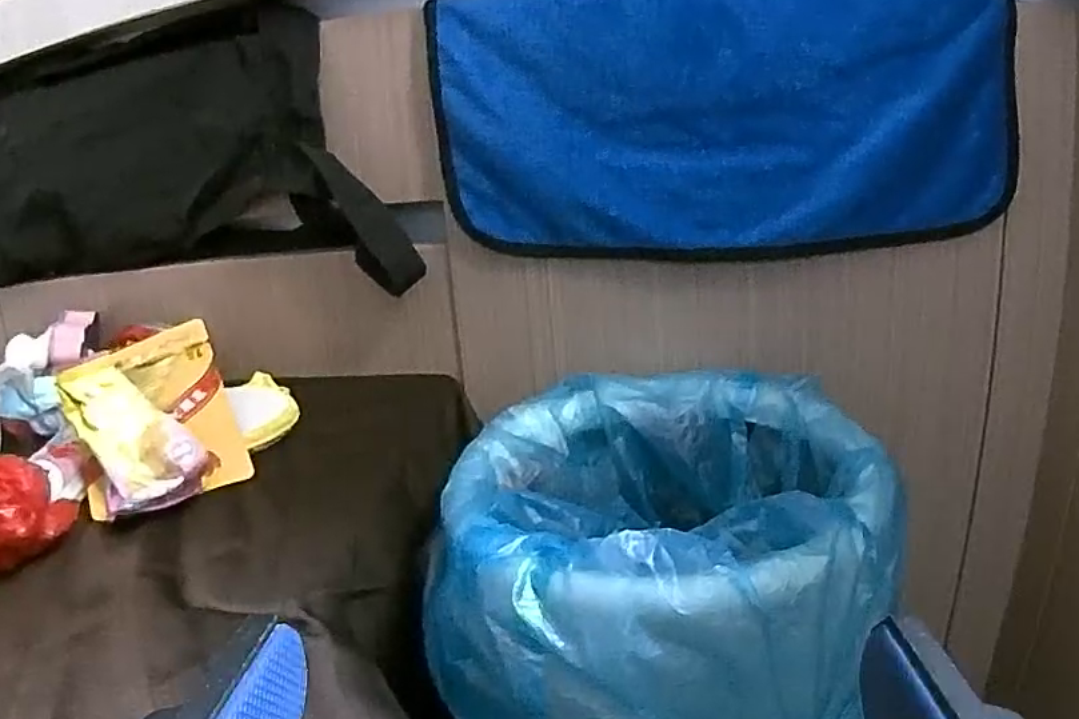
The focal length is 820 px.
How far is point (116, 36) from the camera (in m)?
0.50
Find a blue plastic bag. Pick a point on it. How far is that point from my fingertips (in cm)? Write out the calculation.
Where the fingertips would meet: pixel (587, 628), depth ≈ 12.9 cm
Blue plastic bag: pixel (664, 571), depth ≈ 32.6 cm
Forward = object depth − fingertip depth = 32.6 − 12.9 = 19.7 cm
Right of the fingertips ≈ 3.3 cm
Down from the fingertips ≈ 3.2 cm
Distance = √(forward² + right² + down²) = √(19.7² + 3.3² + 3.2²) = 20.2 cm
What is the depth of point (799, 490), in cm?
45.2
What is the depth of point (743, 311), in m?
0.52
